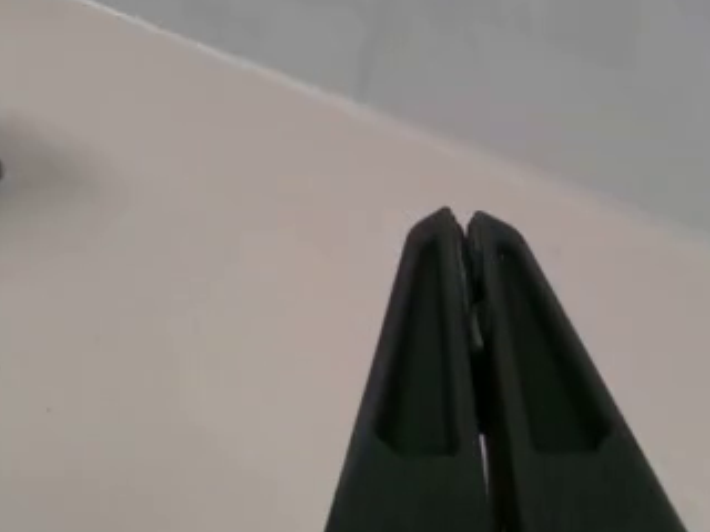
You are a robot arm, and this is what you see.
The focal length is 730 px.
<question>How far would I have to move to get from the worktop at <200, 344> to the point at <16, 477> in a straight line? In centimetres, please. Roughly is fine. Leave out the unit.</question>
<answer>12</answer>
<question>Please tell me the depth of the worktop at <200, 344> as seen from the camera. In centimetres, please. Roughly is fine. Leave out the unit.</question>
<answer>44</answer>
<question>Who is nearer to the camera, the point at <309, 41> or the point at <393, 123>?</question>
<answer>point at <393, 123></answer>
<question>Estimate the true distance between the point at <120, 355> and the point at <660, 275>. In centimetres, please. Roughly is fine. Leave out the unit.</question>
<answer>43</answer>
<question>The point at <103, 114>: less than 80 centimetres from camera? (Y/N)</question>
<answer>Y.</answer>
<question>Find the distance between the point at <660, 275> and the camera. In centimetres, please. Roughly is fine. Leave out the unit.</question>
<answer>60</answer>
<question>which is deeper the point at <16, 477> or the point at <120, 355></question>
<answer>point at <120, 355></answer>
